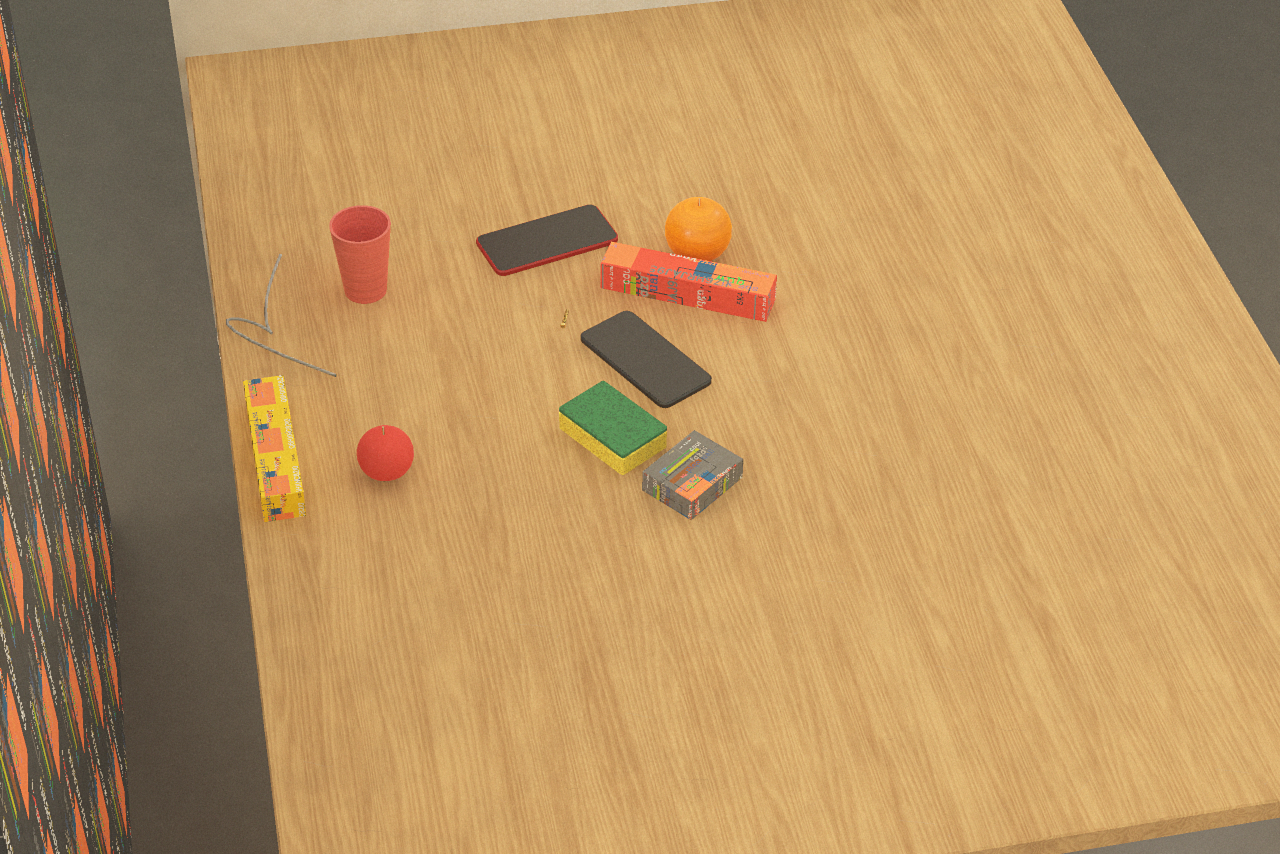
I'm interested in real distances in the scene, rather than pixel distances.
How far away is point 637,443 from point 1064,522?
45.5 centimetres

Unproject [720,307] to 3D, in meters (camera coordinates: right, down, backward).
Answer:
(0.092, -0.137, -2.745)

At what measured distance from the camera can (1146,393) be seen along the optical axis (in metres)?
2.659

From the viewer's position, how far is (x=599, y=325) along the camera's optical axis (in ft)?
8.925

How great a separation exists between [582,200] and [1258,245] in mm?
1715

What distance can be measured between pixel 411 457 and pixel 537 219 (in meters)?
0.451

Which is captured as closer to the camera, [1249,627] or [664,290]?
[1249,627]

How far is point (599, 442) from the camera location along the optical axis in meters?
2.556

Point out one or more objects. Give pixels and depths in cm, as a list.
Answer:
- cup [362, 251]: 269.2 cm
- phone [546, 240]: 283.1 cm

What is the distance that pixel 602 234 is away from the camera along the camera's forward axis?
284.1cm

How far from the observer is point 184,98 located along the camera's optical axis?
124.16 inches

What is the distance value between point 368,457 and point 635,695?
403mm

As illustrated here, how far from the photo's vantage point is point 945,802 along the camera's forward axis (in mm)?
2241

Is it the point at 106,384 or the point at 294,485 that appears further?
the point at 106,384

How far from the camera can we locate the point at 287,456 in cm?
251.7

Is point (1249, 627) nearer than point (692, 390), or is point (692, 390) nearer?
point (1249, 627)

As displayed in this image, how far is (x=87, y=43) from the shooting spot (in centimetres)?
458.6

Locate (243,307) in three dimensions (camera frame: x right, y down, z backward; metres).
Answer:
(-0.454, -0.137, -2.749)
